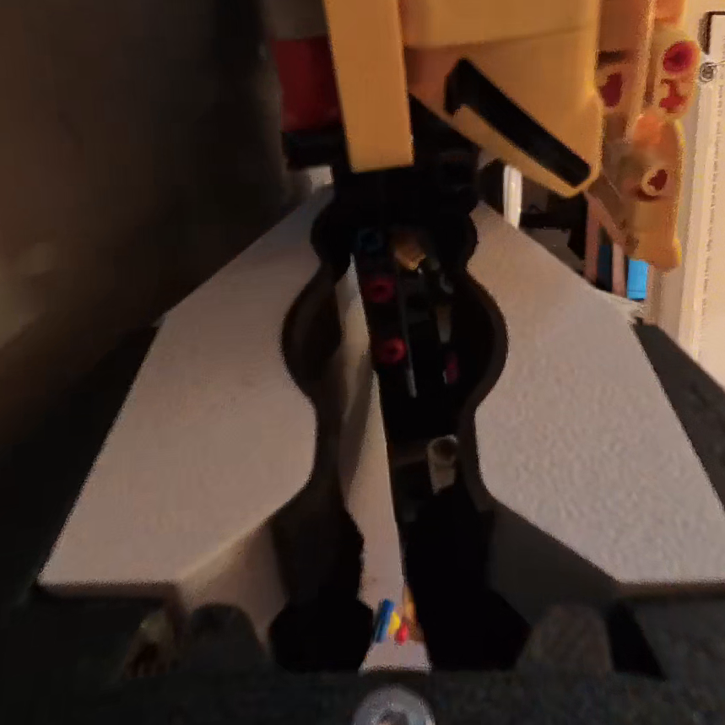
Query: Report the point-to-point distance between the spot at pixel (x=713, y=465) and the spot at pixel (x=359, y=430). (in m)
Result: ~0.178 m
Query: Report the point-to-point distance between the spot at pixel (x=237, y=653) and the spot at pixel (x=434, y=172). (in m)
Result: ~0.073 m
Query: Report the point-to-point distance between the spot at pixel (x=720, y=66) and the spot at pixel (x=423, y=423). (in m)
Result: ~0.381 m
